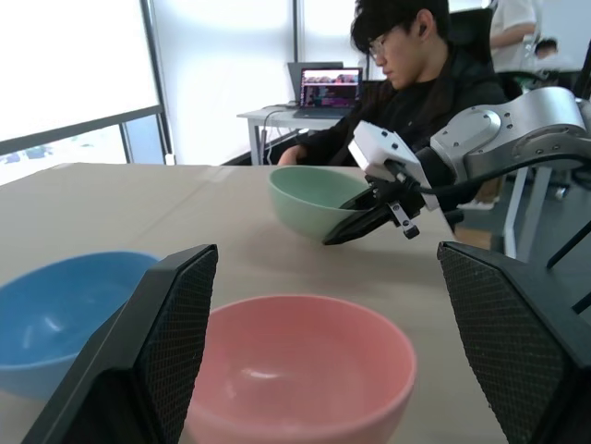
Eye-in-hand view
depth reading for the person at [406, 83] (cm) ... 92.8
point [516, 118] depth (from camera) (cm) ... 32.7
camera-to-point [319, 331] distance (cm) ... 26.8
lens-to-point [177, 191] distance (cm) ... 65.0
point [524, 363] depth value (cm) ... 6.7
point [524, 400] camera depth (cm) ... 6.6
